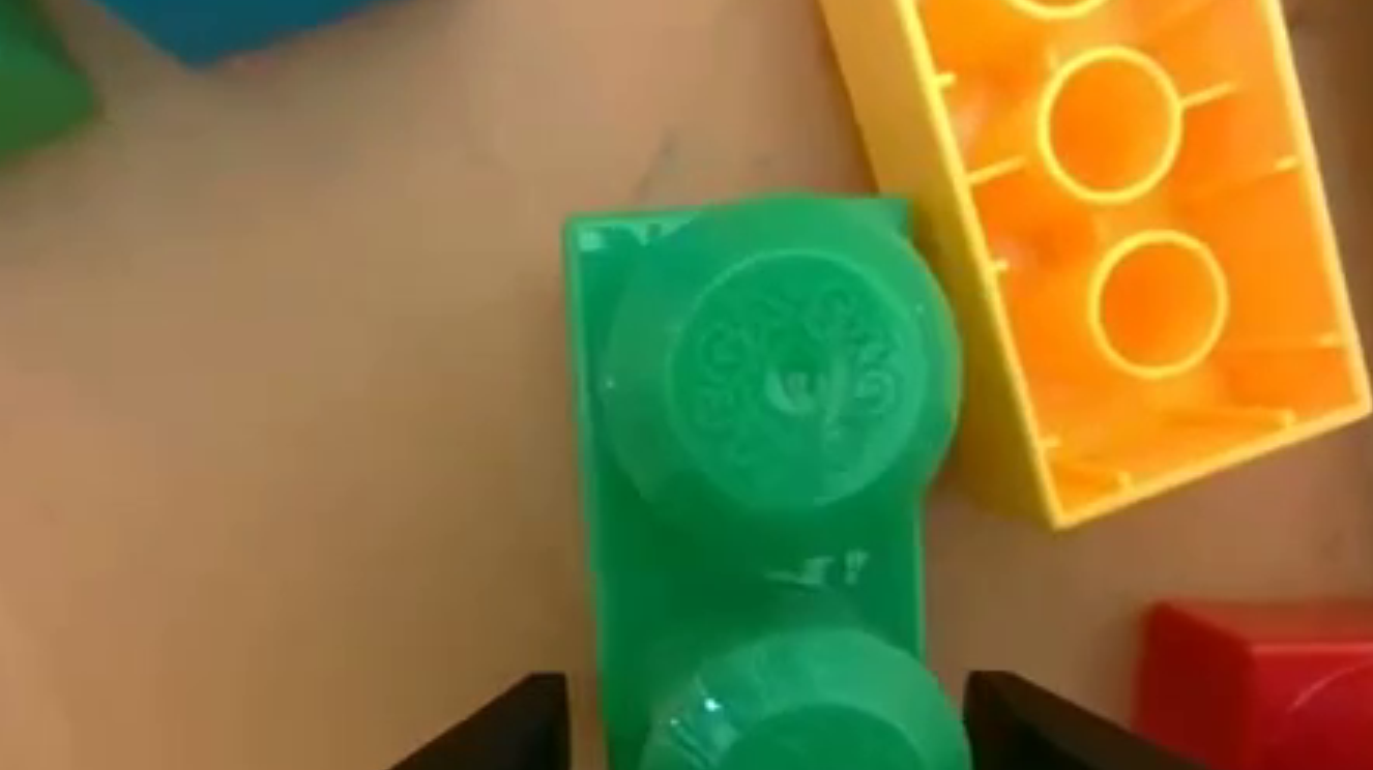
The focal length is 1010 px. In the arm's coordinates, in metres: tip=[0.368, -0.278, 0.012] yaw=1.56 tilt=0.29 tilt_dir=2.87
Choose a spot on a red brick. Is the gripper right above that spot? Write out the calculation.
Red brick: pixel (1365, 737)
Spot straight below the gripper: (765, 708)
Offset right in the image ≈ 0.053 m
Offset up in the image ≈ 0.002 m
Image right, in the arm's axes = (cos(yaw), sin(yaw)) = (cos(1.56), sin(1.56)) = (0.011, 1.000)
Image up, in the arm's axes = (-sin(yaw), cos(yaw)) = (-1.000, 0.011)
Move = offset right * image right + offset up * image up = 0.053 * (0.011, 1.000) + 0.002 * (-1.000, 0.011) = (-0.001, 0.053) m
Goal = tip + move = (0.368, -0.278) + (-0.001, 0.053) = (0.367, -0.225) m
Length of the move = sqrt((-0.001)^2 + 0.053^2) = 0.053 m
Lined up (within 0.02 m)? 0.053 >= 0.02, so no
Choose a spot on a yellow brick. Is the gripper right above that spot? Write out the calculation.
Yellow brick: pixel (1101, 240)
Spot straight below the gripper: (765, 708)
Offset right in the image ≈ 0.028 m
Offset up in the image ≈ 0.048 m
Image right, in the arm's axes = (cos(yaw), sin(yaw)) = (cos(1.56), sin(1.56)) = (0.011, 1.000)
Image up, in the arm's axes = (-sin(yaw), cos(yaw)) = (-1.000, 0.011)
Move = offset right * image right + offset up * image up = 0.028 * (0.011, 1.000) + 0.048 * (-1.000, 0.011) = (-0.048, 0.029) m
Goal = tip + move = (0.368, -0.278) + (-0.048, 0.029) = (0.320, -0.249) m
Length of the move = sqrt((-0.048)^2 + 0.029^2) = 0.056 m
Lined up (within 0.02 m)? 0.056 >= 0.02, so no
